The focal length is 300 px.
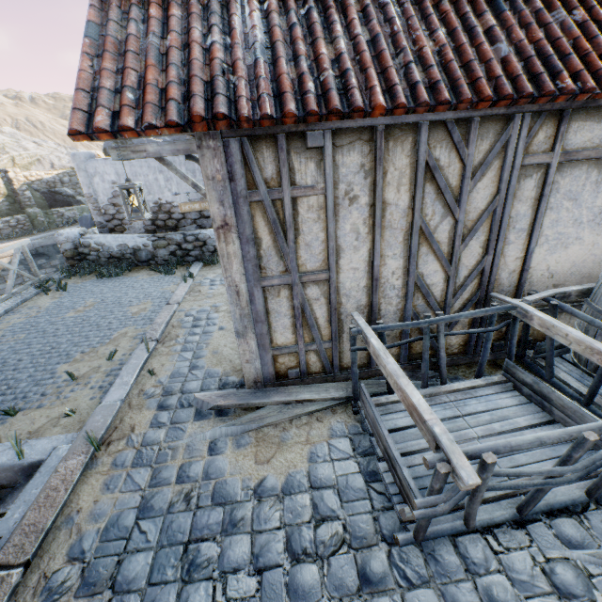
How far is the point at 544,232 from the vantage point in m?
3.33

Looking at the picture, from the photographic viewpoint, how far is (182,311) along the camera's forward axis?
20.1 feet

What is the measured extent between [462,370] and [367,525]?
2.35 m

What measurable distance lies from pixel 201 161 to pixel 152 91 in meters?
0.62

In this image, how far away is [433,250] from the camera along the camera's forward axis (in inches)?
129

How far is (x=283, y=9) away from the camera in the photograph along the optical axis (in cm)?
295

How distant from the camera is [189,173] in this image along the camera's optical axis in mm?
8406

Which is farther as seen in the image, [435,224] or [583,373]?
[583,373]

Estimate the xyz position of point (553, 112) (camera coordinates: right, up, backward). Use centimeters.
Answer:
(236, 176, -281)

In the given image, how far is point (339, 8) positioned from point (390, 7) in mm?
497

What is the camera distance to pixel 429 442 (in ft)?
6.23

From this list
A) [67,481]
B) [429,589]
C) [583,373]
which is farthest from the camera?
[583,373]

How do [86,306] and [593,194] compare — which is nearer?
[593,194]

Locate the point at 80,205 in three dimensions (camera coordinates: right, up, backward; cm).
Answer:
(-1403, 607, -1914)

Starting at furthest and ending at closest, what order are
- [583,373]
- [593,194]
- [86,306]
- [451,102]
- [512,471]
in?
1. [86,306]
2. [583,373]
3. [593,194]
4. [451,102]
5. [512,471]

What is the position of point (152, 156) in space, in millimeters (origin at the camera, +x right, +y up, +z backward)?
(-2178, 2123, -4426)

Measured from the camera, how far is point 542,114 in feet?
9.22

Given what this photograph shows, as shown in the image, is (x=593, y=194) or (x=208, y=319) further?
(x=208, y=319)

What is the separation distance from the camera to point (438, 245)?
323 centimetres

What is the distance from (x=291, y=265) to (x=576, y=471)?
8.65 ft

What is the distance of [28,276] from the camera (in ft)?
26.1

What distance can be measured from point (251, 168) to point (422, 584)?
3.43 meters

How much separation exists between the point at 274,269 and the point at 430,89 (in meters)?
2.13
